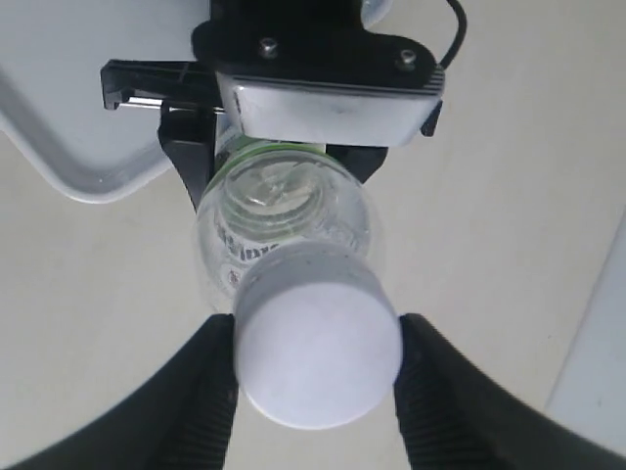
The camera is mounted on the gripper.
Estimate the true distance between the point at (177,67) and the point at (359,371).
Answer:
Looks like 19.4 cm.
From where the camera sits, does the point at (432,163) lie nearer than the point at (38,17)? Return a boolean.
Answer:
False
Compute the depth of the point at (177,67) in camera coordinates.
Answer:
Estimated at 23.7 cm.
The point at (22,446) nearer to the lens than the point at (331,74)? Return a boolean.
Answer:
False
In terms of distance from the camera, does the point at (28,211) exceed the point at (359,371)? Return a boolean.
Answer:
True
